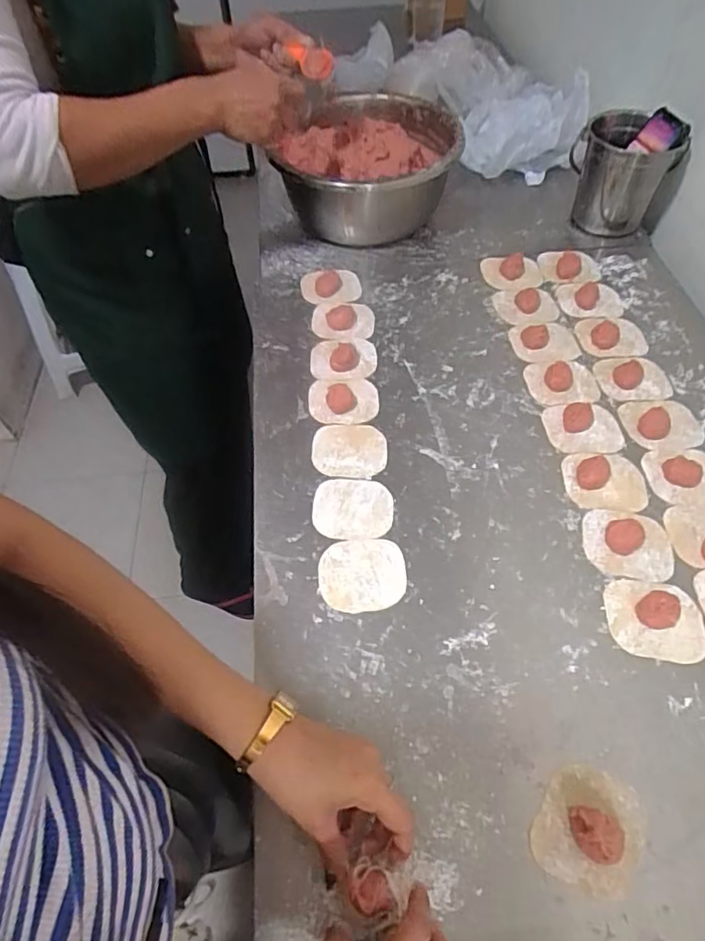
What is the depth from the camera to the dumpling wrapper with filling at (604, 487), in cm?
59.4
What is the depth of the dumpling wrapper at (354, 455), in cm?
63.6
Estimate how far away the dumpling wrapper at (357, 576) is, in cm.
54.1
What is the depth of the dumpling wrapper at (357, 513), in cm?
58.7
